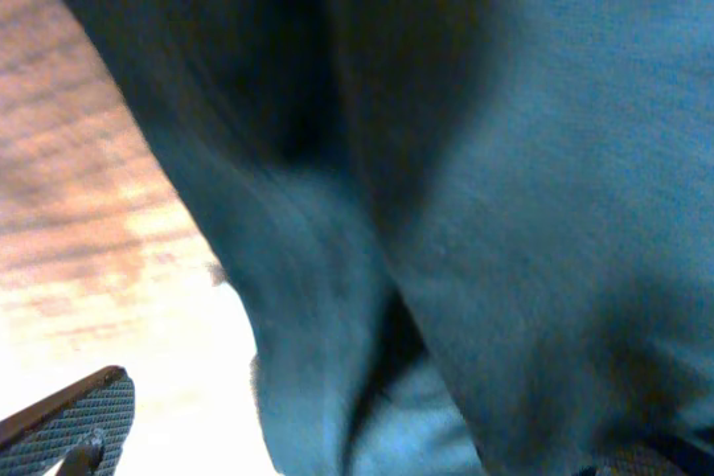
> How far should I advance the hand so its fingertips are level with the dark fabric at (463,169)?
2.2 centimetres.
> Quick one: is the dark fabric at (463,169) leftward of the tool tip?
No
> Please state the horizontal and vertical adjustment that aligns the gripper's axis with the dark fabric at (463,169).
2.8 centimetres to the right and 4.4 centimetres up.
